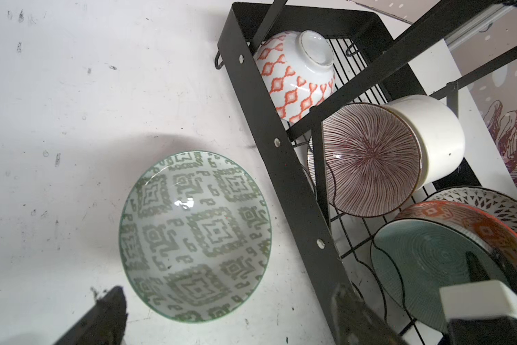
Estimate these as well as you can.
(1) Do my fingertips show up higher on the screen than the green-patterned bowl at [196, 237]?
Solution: No.
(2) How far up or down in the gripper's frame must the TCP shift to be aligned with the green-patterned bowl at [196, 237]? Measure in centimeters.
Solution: Down 7.0 cm.
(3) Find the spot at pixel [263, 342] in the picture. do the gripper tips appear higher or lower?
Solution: Higher.
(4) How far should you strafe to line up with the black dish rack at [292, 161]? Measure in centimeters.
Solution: Right 6.0 cm.
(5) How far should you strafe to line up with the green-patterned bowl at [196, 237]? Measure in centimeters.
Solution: Left 2.9 cm.
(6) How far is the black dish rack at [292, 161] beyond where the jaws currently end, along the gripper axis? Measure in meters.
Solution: 0.126 m.
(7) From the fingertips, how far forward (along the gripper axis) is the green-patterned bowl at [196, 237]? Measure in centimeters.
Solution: 10.6 cm.
